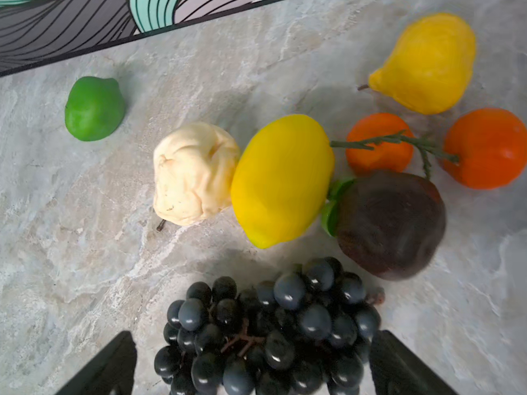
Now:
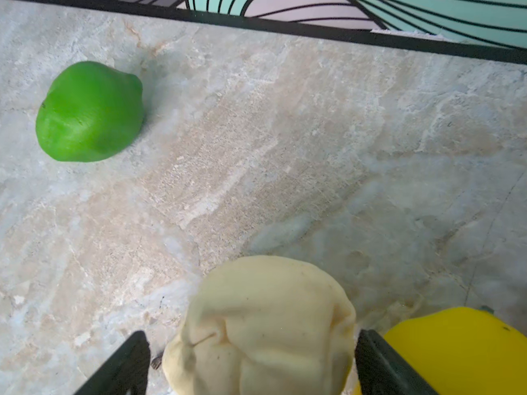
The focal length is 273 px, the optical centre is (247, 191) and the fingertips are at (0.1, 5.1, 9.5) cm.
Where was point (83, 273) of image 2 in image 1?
[111, 201]
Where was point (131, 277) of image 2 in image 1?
[137, 193]
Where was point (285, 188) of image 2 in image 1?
[211, 111]
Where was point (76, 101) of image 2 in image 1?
[82, 98]
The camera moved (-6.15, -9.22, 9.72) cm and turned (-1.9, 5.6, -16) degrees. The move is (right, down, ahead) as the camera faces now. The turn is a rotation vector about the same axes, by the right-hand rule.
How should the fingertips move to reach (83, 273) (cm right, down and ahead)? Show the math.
In image 1: (111, 201)
Lens distortion: small
Corrected for the turn = (111, 201) rotated by (1.9, -5.6, 16) degrees = (80, 148)
Parallax in y = 148 - 273 = -125 px
Pixels from centre = 148 - 191 = -43 px
Depth = (focal length * move down - pixels from centre * move ahead) / parallax = (273 * (-9.22) - (-43) * 9.72) / (-125) = (-2517.06 - (-417.96)) / (-125) = -2099.1 / (-125) = 16.8 cm
Right of the camera ~ -10.2 cm
Down from the camera ~ 4.7 cm
Offset = (right, down, depth) - fingertips = (-10.2, 4.7, 16.8) - (0.1, 5.1, 9.5) = (-10.3, -0.4, 7.3) cm
Between the fingers? no
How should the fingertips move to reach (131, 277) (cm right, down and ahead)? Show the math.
In image 1: (137, 193)
Lens distortion: small
Corrected for the turn = (137, 193) rotated by (1.9, -5.6, 16) degrees = (110, 148)
Parallax in y = 148 - 277 = -129 px
Pixels from centre = 148 - 191 = -43 px
Depth = (focal length * move down - pixels from centre * move ahead) / parallax = (273 * (-9.22) - (-43) * 9.72) / (-129) = (-2517.06 - (-417.96)) / (-129) = -2099.1 / (-129) = 16.3 cm
Right of the camera ~ -7.0 cm
Down from the camera ~ 4.8 cm
Offset = (right, down, depth) - fingertips = (-7.0, 4.8, 16.3) - (0.1, 5.1, 9.5) = (-7.1, -0.3, 6.8) cm
Between the fingers? no
